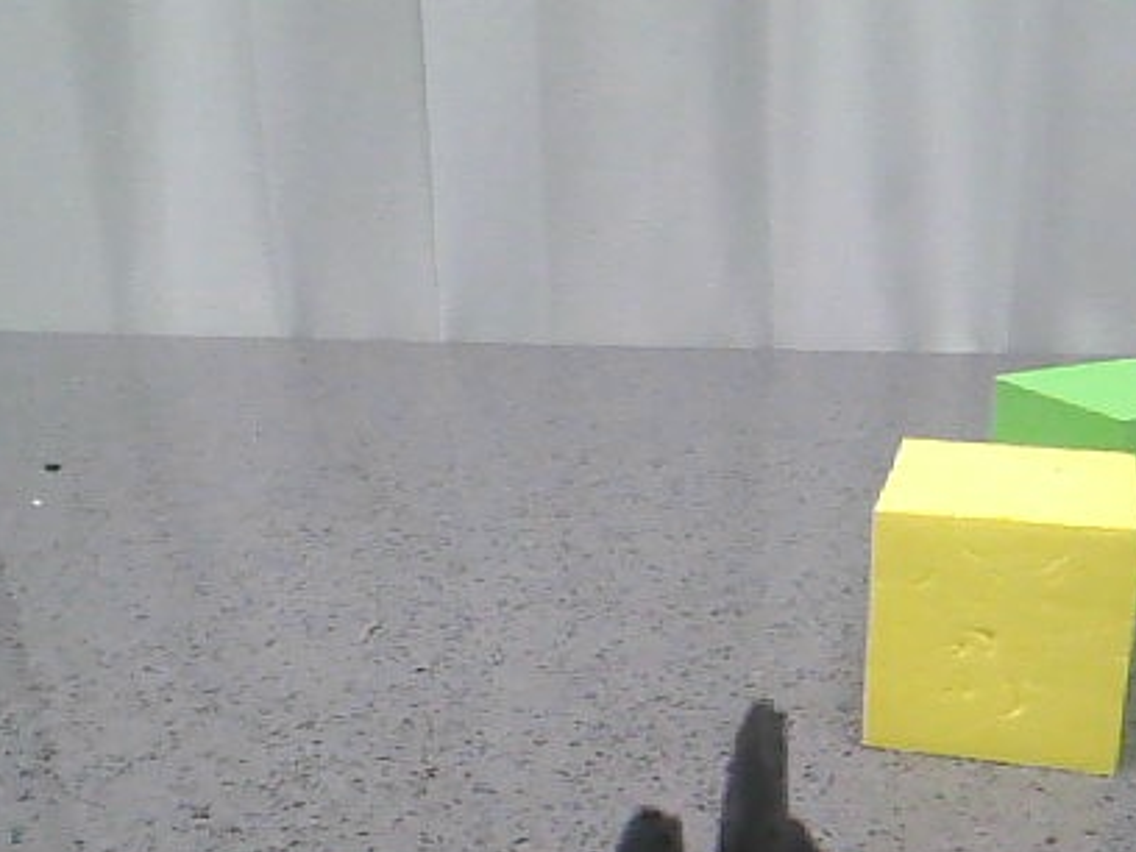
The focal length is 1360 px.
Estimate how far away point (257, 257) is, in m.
0.760
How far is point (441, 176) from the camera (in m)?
0.733
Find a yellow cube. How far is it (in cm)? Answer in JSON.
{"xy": [1003, 547], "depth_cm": 30.4}
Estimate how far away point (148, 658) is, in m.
0.378
